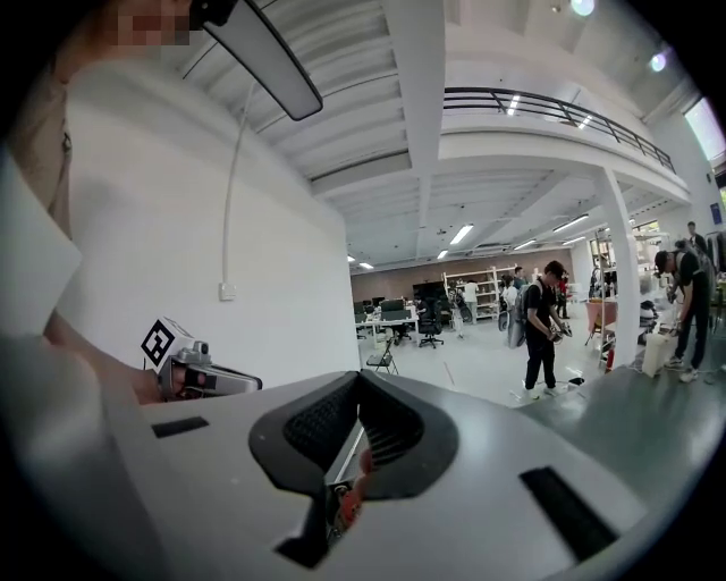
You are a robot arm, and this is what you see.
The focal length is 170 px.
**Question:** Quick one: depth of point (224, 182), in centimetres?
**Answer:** around 77.0 centimetres

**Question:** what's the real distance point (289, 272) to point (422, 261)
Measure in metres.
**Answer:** around 4.447 metres

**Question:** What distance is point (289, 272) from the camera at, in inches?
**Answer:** around 53.5 inches

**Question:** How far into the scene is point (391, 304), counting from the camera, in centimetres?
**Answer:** around 453.7 centimetres

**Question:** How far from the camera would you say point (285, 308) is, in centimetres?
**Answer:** around 126.1 centimetres

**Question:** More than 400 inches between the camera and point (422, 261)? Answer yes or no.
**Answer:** no

